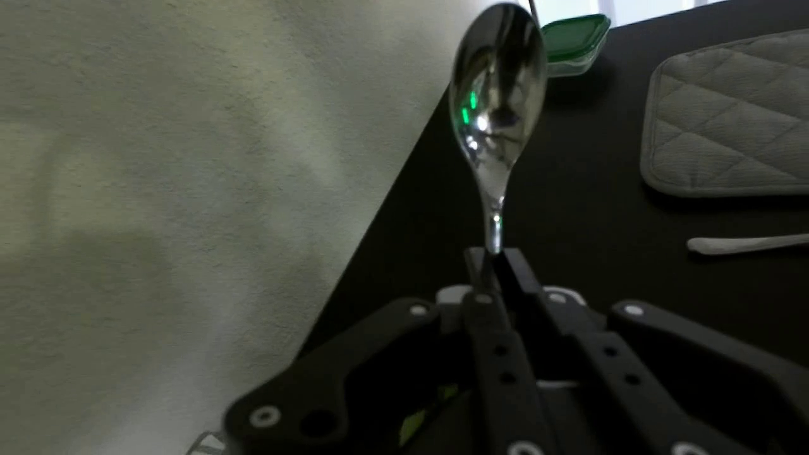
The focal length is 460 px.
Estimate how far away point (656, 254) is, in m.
0.325
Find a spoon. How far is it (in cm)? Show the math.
Pixel: (498, 81)
Endpoints: (451, 118), (530, 134)
Apparent size = sqrt((530 - 451)^2 + (134 - 118)^2) = 81 px
Physical size: about 3.0 cm
Depth = focal length * physical size / apparent size = 460 * 3.0 / 81 = 17.0 cm
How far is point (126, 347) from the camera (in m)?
0.291
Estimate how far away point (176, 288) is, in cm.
31.9
